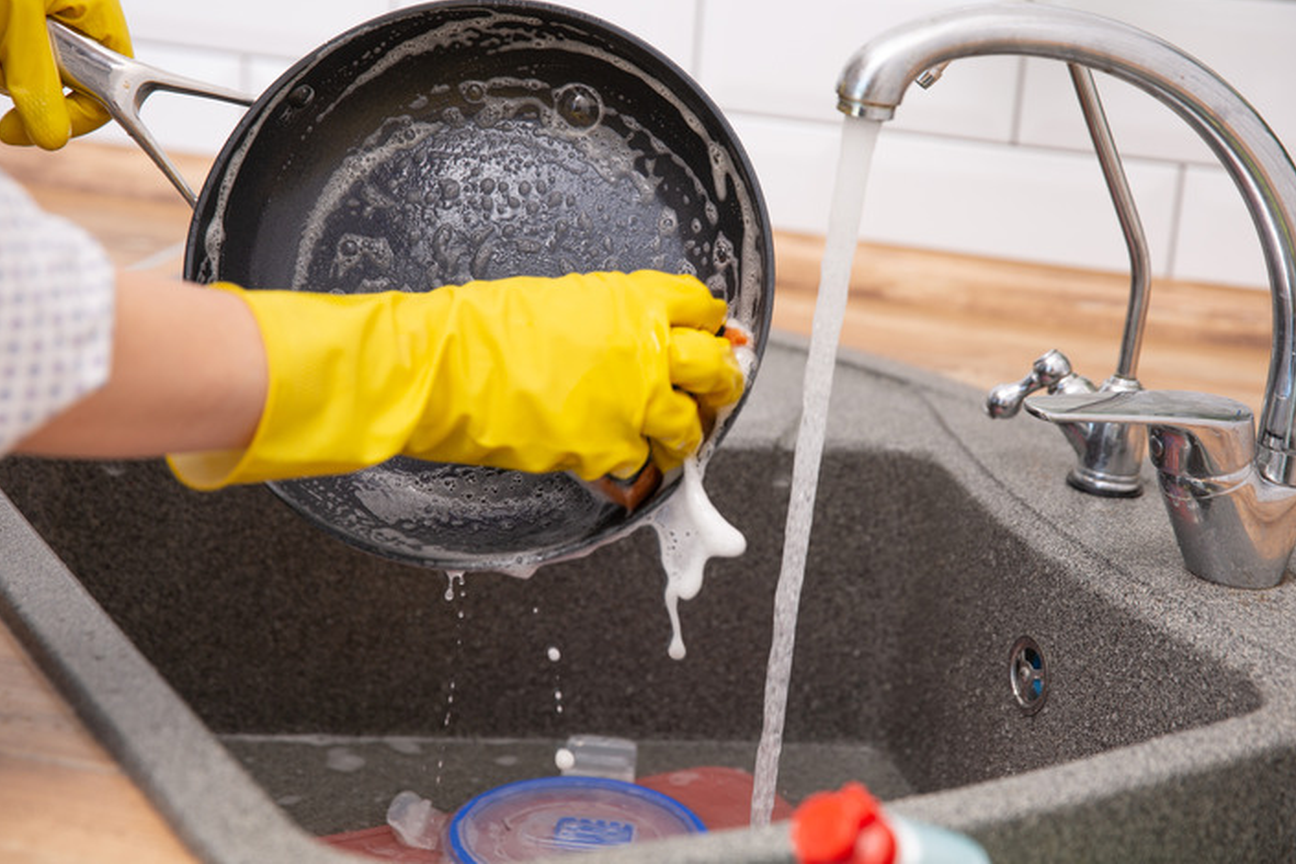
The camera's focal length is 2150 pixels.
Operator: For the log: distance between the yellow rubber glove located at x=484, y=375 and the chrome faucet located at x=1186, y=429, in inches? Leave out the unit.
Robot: 13.1
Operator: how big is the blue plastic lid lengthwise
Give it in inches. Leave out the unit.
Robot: 4.9
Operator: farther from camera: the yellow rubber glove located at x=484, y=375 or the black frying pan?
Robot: black frying pan
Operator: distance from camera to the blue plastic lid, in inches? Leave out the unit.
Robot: 43.4
